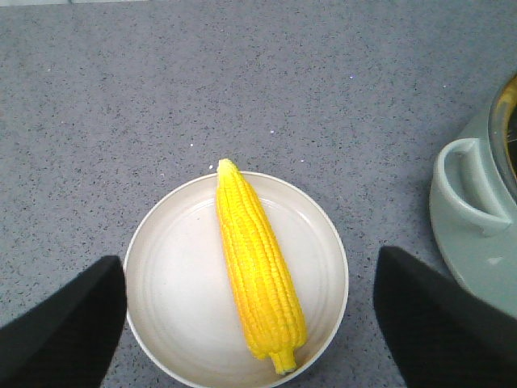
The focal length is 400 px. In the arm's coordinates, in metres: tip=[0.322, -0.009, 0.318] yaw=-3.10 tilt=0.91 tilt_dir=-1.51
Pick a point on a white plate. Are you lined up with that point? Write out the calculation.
White plate: at (182, 313)
Going straight down, the gripper lands at: (250, 362)
Error right in the picture ≈ -0.059 m
Error up in the picture ≈ 0.040 m
Picture right, in the arm's axes = (cos(yaw), sin(yaw)) = (cos(-3.10), sin(-3.10)) = (-0.999, -0.042)
Picture up, in the arm's axes = (-sin(yaw), cos(yaw)) = (0.042, -0.999)
Move = error right * picture right + error up * picture up = -0.059 * (-0.999, -0.042) + 0.040 * (0.042, -0.999) = (0.061, -0.037) m
Target = tip + move = (0.322, -0.009) + (0.061, -0.037) = (0.383, -0.046) m
Length of the move = sqrt(0.061^2 + (-0.037)^2) = 0.071 m
Lined up (within 0.02 m)? 0.071 >= 0.02, so no
